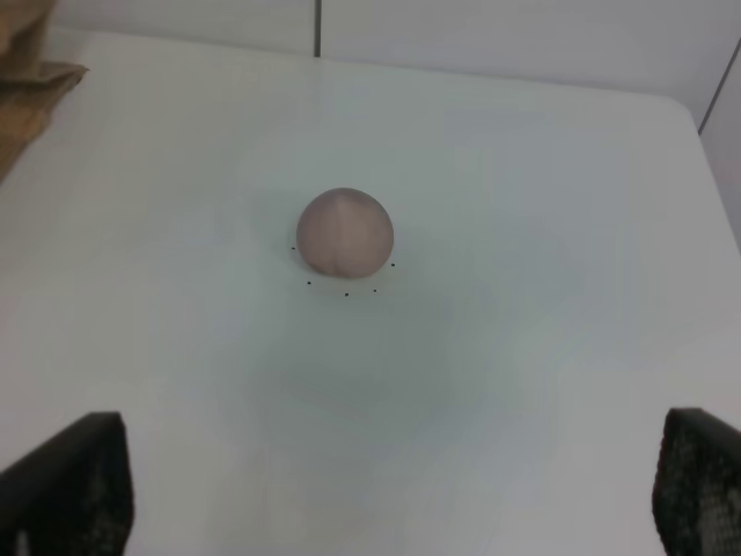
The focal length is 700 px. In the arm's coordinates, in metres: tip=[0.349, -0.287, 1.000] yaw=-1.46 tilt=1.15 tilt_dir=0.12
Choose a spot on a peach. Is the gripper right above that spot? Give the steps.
Peach: at (344, 234)
Spot straight below the gripper: below the picture
Error right in the picture ≈ -0.014 m
Error up in the picture ≈ 0.276 m
Picture right, in the arm's axes = (cos(yaw), sin(yaw)) = (cos(-1.46), sin(-1.46)) = (0.111, -0.994)
Picture up, in the arm's axes = (-sin(yaw), cos(yaw)) = (0.994, 0.111)
Move = error right * picture right + error up * picture up = -0.014 * (0.111, -0.994) + 0.276 * (0.994, 0.111) = (0.273, 0.045) m
Target = tip + move = (0.349, -0.287) + (0.273, 0.045) = (0.622, -0.242) m
Distance to move = sqrt(0.273^2 + 0.045^2) = 0.277 m
Lined up (within 0.02 m)? 0.277 >= 0.02, so no
